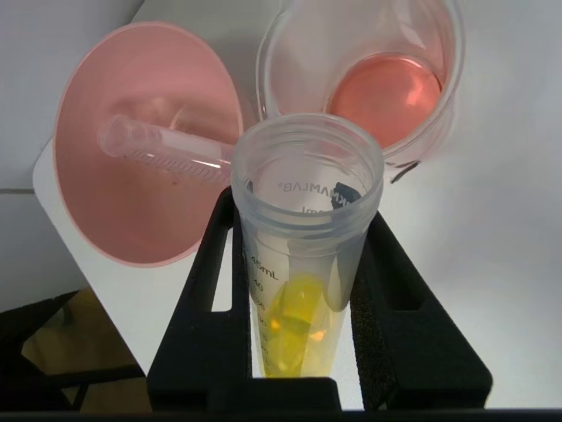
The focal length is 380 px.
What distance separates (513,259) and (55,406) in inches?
37.99

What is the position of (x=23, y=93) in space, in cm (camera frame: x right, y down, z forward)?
(-21.4, -9.7, 29.9)

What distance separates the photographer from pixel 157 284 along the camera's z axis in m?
0.324

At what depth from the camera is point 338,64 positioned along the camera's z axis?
23.8 centimetres

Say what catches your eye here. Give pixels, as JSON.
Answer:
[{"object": "empty clear tube", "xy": [161, 150]}]

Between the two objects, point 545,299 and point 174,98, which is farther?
point 174,98

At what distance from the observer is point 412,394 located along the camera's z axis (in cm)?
6.4

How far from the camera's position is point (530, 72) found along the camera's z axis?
0.712 feet

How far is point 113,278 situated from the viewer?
0.341m

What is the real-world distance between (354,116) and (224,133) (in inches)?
3.69

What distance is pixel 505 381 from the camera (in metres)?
0.231

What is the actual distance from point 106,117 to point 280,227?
0.238 m

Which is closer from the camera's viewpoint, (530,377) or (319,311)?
(319,311)

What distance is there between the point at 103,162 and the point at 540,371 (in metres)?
0.318

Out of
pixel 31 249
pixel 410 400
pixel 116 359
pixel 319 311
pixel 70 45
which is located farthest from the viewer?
pixel 116 359

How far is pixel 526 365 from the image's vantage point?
0.227 m

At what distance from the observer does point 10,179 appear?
36.5cm

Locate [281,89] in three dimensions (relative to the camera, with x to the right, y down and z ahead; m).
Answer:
(0.000, -0.057, 0.175)
